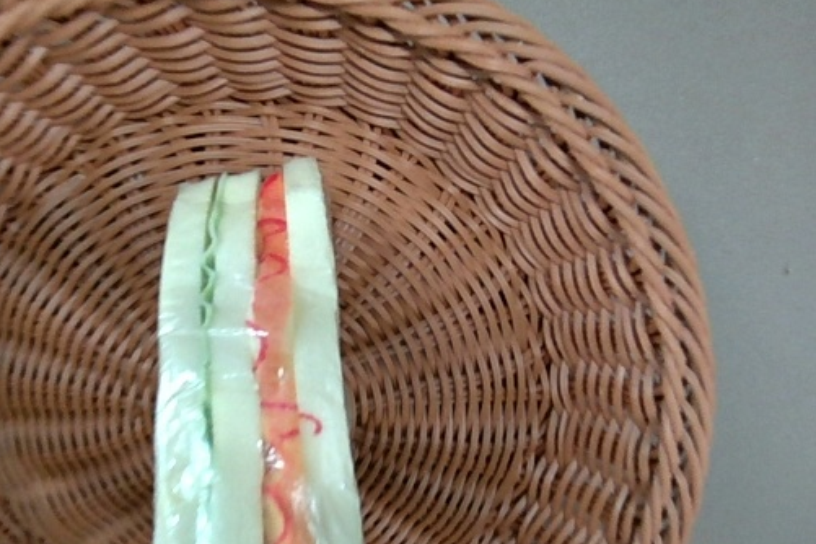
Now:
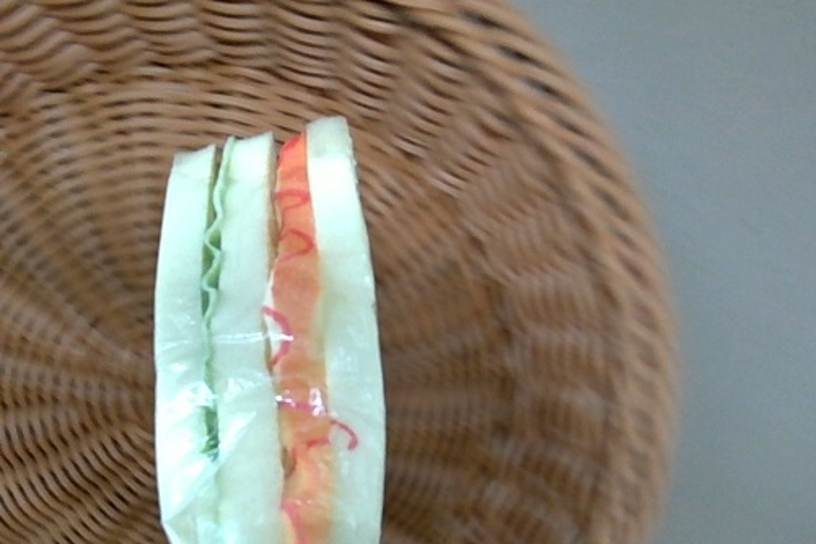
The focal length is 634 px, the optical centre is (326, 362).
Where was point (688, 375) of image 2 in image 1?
[709, 404]
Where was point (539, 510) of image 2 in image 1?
[569, 527]
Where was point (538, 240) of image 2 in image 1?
[584, 280]
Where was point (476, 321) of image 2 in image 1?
[517, 349]
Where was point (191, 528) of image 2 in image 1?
moved
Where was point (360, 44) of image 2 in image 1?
[432, 97]
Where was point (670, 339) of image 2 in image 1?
[704, 378]
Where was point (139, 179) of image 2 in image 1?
hidden
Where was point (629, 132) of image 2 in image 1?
[666, 178]
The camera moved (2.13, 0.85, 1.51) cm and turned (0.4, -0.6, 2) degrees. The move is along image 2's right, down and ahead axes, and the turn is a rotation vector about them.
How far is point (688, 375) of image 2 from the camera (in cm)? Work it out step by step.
In image 1: (709, 404)
Lens distortion: small
Corrected for the turn = (709, 404) rotated by (-0.4, 0.6, -2) degrees = (720, 395)
Disparity in x = 720 − 688 = 32 px
Pixels from centre = 720 − 326 = 394 px
Depth = (focal length × move right − pixels from centre × move ahead) / disparity = (634 × 2.13 − 394 × 1.51) / 32 = (1350.42 − 594.94) / 32 = 755.48 / 32 = 23.6 cm
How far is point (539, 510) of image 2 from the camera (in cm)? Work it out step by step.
In image 1: (569, 527)
Lens distortion: small
Corrected for the turn = (569, 527) rotated by (-0.4, 0.6, -2) degrees = (583, 524)
Disparity in x = 583 − 539 = 44 px
Pixels from centre = 583 − 326 = 257 px
Depth = (focal length × move right − pixels from centre × move ahead) / disparity = (634 × 2.13 − 257 × 1.51) / 44 = (1350.42 − 388.07) / 44 = 962.35 / 44 = 21.9 cm
